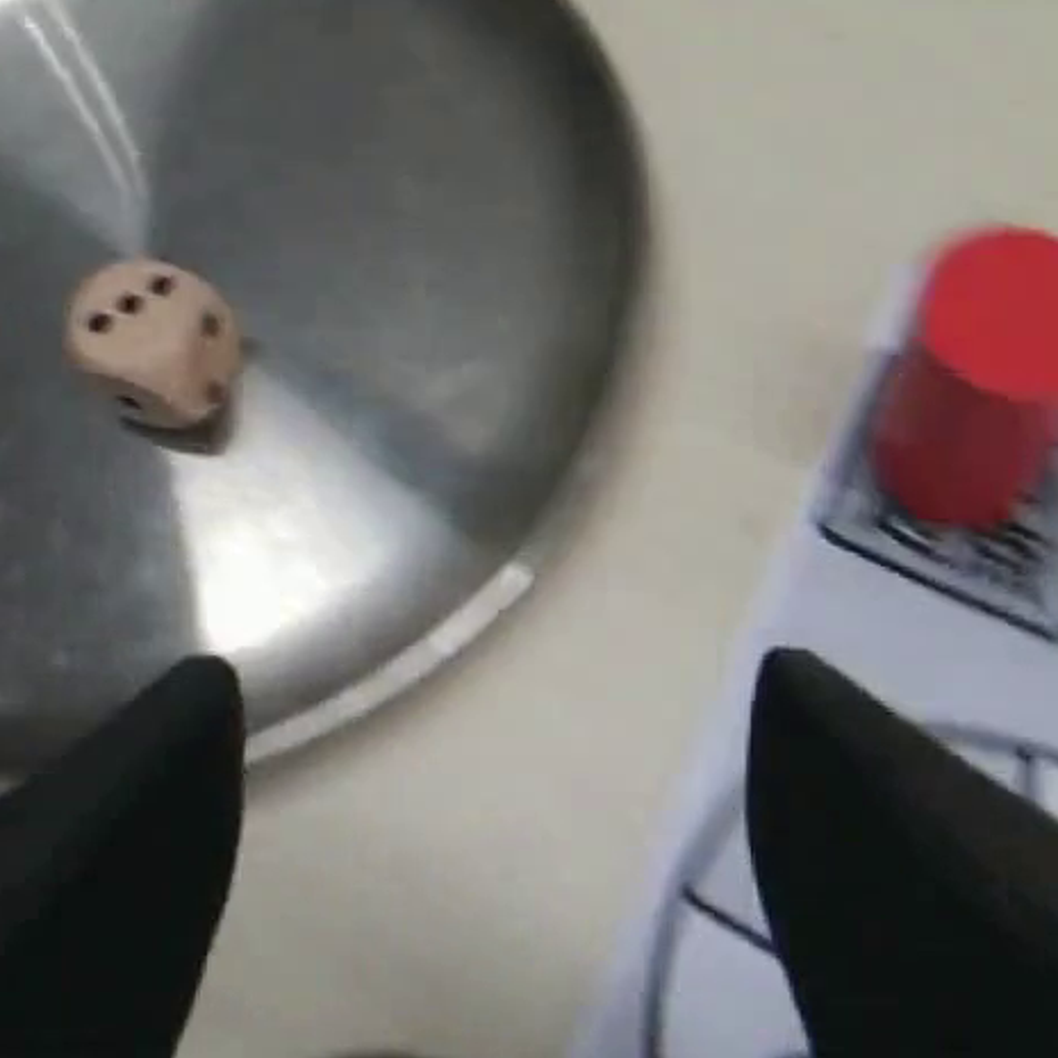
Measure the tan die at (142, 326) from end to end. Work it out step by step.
Actual size ≈ 4.0 cm
Endpoints: (92, 276), (222, 406)
Size in the image = √((222 − 92)² + (406 − 276)²) = 184 px
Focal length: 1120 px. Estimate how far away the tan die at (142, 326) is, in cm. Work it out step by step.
Distance = focal length × actual size / size in the image = 1120 × 4.0 / 184 = 24.3 cm
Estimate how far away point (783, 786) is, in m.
0.108
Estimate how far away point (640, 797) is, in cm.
22.2
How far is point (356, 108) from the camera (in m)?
0.304
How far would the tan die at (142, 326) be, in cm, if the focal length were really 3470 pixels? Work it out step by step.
Distance = focal length × actual size / size in the image = 3470 × 4.0 / 184 = 75.4 cm
